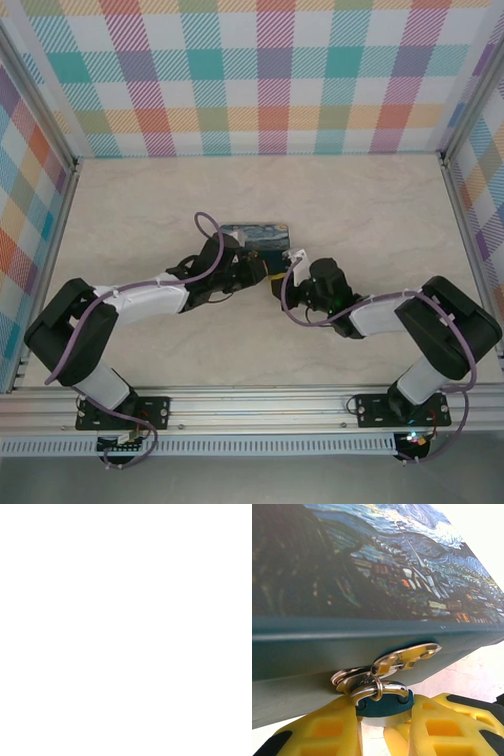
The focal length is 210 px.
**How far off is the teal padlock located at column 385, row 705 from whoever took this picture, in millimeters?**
80 mm

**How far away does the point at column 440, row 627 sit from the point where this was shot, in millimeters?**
64 mm

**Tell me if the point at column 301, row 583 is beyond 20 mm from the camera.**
yes

